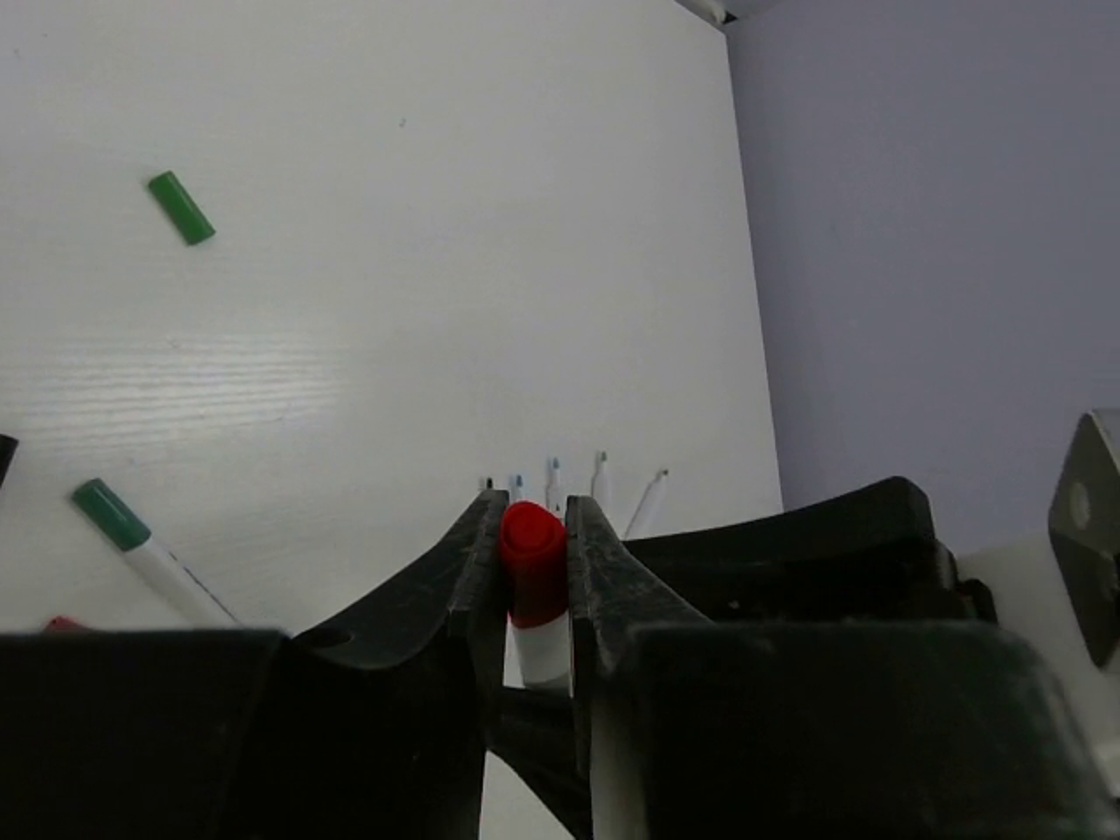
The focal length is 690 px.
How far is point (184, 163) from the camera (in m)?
0.303
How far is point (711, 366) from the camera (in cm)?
65.0
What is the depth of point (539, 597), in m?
0.126
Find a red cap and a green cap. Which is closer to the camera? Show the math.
Red cap: at (534, 541), depth ≈ 11.7 cm
Green cap: at (95, 499), depth ≈ 26.4 cm
Comparison: 11.7 < 26.4
Closer: red cap
